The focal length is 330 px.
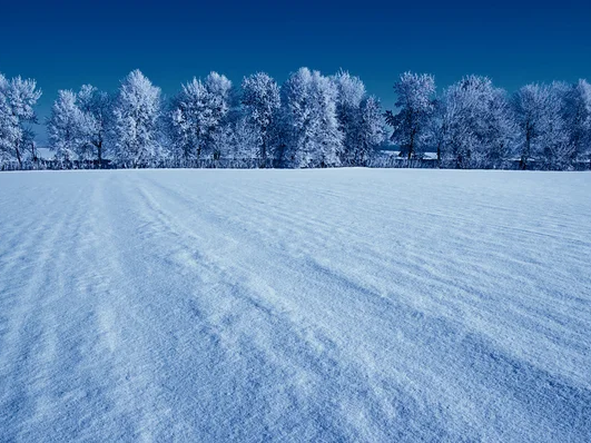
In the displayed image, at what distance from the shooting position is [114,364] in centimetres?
192

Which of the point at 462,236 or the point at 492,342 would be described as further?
the point at 462,236

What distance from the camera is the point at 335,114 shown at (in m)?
39.2

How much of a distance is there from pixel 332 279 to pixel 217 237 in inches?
93.6

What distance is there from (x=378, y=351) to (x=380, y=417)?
55cm

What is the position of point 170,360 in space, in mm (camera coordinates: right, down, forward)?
(-753, 835, 1973)

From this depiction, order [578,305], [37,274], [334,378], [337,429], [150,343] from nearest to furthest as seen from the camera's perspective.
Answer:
[337,429] < [334,378] < [150,343] < [578,305] < [37,274]

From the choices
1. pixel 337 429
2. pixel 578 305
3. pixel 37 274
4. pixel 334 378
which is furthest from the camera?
pixel 37 274

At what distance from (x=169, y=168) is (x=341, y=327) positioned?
37.2m

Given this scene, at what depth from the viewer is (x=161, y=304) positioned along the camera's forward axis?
277cm

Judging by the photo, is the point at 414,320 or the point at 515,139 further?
the point at 515,139

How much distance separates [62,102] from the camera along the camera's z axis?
123 ft

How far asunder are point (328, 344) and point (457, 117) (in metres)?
40.1

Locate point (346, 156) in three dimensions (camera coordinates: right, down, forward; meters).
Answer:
(6.30, -8.11, 41.69)

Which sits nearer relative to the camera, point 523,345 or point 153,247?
point 523,345

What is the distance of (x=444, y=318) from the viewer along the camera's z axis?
98.7 inches

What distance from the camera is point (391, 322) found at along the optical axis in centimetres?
246

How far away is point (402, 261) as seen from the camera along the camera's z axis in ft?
12.8

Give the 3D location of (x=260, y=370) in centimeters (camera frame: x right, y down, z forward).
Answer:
(-20, 85, 190)

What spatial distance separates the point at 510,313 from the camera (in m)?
2.61

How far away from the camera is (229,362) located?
197cm

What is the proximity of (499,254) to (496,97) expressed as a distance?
44.0 metres

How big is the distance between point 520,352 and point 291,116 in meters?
36.1
